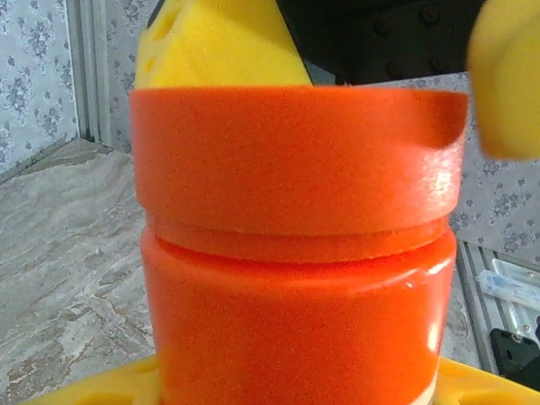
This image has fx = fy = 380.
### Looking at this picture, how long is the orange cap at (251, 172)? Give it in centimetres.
I'd say 4.2 centimetres.

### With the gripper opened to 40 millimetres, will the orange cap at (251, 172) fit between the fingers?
yes

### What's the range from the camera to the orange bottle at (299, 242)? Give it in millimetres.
It's 43 millimetres away.

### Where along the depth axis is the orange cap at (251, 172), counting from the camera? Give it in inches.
1.6 inches, roughly.

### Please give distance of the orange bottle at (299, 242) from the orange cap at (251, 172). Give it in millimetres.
~9 millimetres

